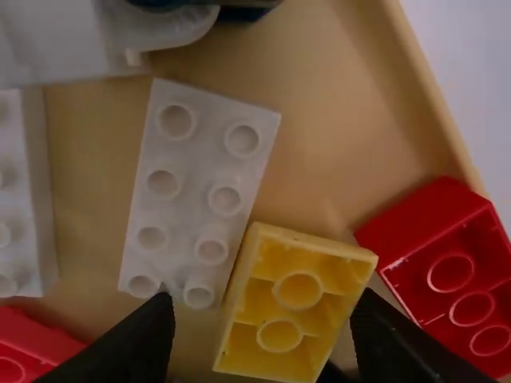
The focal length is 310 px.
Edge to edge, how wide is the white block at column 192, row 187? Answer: about 31 mm
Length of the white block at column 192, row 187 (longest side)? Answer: about 56 mm
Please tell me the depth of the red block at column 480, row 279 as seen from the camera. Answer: about 86 mm
